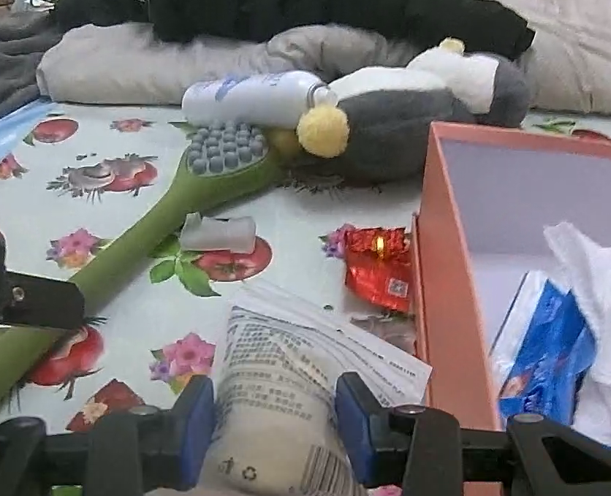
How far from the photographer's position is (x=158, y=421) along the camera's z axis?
0.304 feet

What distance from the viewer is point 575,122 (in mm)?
737

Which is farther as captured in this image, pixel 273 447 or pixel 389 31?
pixel 389 31

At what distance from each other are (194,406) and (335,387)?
0.046 metres

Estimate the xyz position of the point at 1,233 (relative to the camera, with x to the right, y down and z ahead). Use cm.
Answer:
(-29.5, -1.5, 46.9)

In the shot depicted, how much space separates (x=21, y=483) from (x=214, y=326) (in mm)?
336

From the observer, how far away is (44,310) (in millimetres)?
154

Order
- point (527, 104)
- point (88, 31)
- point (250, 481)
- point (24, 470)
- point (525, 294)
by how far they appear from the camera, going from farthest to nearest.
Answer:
1. point (88, 31)
2. point (527, 104)
3. point (525, 294)
4. point (250, 481)
5. point (24, 470)

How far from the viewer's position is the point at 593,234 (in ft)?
1.469

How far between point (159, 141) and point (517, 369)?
50.2 cm

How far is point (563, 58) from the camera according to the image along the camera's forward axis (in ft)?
2.399

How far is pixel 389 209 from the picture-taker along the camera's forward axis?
1.741 ft

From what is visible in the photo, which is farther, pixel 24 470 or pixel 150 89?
pixel 150 89

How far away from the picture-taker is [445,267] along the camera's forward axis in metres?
0.315

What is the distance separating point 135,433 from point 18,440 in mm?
20

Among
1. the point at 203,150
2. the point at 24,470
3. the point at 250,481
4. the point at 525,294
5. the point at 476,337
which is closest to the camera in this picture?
the point at 24,470

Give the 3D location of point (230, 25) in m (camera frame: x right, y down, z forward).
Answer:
(-0.109, -0.337, 0.765)

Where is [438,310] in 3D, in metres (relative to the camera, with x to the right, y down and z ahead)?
(0.081, 0.037, 0.322)

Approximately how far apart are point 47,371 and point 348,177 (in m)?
0.363

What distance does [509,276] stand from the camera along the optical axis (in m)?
0.447

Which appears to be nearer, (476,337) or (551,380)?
(476,337)

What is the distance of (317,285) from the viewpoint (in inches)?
17.20

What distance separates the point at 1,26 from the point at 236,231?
87.7 centimetres
